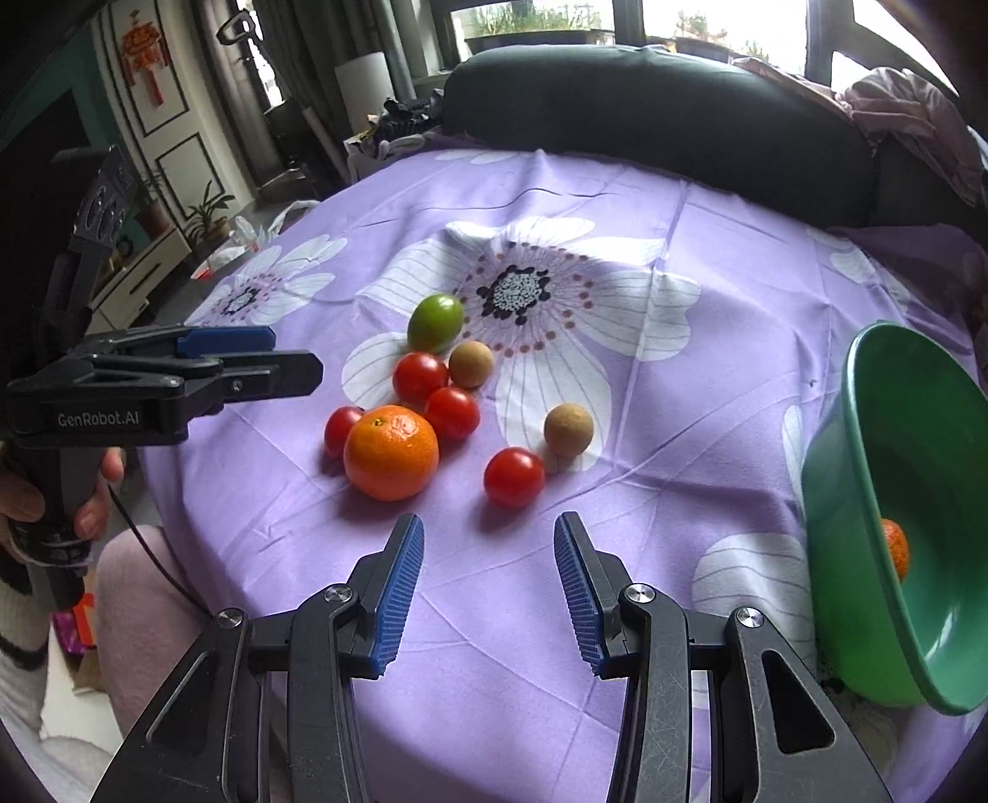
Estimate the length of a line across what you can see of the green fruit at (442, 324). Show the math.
True size: about 3.4 cm
Endpoints: (410, 318), (462, 328)
Size in pixels = sqrt((462 - 410)^2 + (328 - 318)^2) = 53 px
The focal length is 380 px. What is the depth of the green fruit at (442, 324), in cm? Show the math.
Depth = focal length * true size / size in pixels = 380 * 3.4 / 53 = 24.4 cm
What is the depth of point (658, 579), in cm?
13.7
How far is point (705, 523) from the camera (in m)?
0.14
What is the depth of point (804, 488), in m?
0.12
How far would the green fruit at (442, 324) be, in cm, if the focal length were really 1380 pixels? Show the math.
Depth = focal length * true size / size in pixels = 1380 * 3.4 / 53 = 88.5 cm
